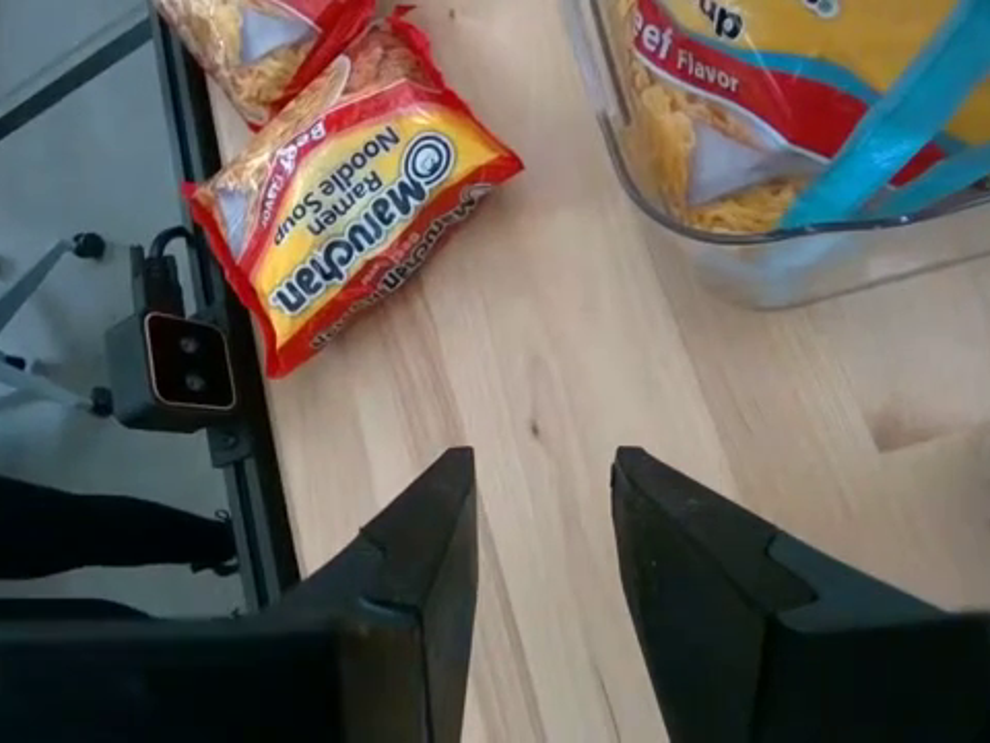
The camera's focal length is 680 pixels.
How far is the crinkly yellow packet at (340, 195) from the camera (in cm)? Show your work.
True size ≈ 12.7 cm
Endpoints: (236, 286), (457, 95)
Size in pixels = sqrt((457 - 236)^2 + (286 - 95)^2) = 292 px
Distance from the camera = focal length * true size / size in pixels = 680 * 12.7 / 292 = 29.6 cm
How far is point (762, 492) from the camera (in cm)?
23.4
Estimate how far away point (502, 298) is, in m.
0.283
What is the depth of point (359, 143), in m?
0.276
